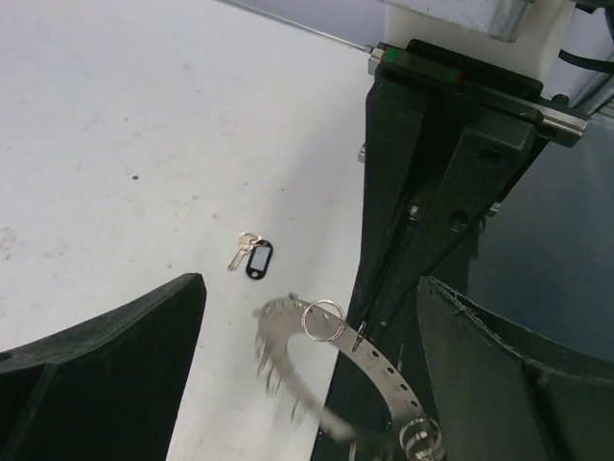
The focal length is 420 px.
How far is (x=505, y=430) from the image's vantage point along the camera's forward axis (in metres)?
0.074

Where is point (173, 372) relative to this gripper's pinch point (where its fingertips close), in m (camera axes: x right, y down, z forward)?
(-0.039, 0.022, -0.030)

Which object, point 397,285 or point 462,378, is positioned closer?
point 462,378

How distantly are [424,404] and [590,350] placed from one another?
224mm

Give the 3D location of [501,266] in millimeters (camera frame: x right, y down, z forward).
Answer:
(243, 45, 506)

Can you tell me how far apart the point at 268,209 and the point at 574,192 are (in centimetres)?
45.9

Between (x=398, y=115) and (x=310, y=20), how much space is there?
685mm

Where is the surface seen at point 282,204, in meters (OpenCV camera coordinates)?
(-0.029, -0.031, 0.502)

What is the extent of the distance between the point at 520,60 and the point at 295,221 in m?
0.366

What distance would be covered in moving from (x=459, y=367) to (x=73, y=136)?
532 mm

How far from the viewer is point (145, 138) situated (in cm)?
52.0

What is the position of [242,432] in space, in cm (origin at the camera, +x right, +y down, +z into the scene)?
(-5.6, 17.7, 36.3)

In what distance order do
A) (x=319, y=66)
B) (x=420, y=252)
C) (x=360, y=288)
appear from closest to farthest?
(x=420, y=252), (x=360, y=288), (x=319, y=66)

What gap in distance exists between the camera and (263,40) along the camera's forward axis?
0.665 metres

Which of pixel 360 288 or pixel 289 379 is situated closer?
pixel 360 288

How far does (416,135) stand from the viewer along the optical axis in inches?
5.91

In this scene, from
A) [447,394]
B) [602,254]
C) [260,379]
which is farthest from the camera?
[602,254]

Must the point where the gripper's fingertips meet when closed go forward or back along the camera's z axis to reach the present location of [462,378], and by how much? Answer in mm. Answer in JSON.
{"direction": "back", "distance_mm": 53}

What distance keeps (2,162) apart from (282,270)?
1.089 ft

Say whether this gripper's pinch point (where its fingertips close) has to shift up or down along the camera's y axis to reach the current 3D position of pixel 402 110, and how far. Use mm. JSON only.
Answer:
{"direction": "up", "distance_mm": 61}

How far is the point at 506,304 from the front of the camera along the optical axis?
0.477 m

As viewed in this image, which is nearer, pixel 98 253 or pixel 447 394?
pixel 447 394

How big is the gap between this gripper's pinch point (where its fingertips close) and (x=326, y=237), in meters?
0.337

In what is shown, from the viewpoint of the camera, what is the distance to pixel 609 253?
21.59 inches

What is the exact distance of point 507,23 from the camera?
98 millimetres

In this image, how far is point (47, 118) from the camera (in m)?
0.512

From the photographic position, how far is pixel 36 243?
1.397 feet
